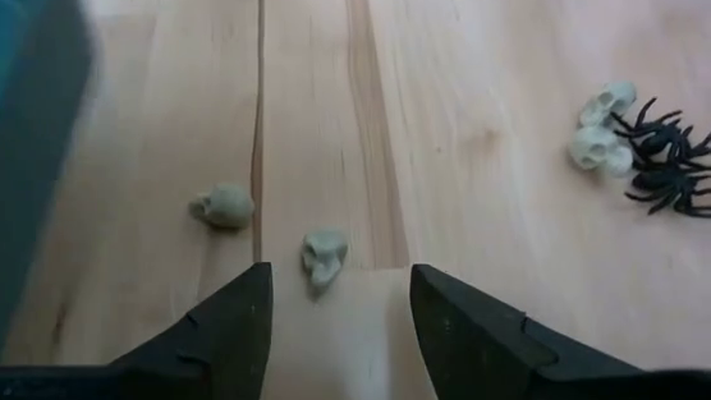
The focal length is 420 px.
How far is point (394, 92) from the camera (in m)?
0.149
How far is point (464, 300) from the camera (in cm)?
8.2
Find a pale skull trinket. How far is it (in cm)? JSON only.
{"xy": [325, 257], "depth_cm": 11.8}
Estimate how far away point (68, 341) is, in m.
0.111
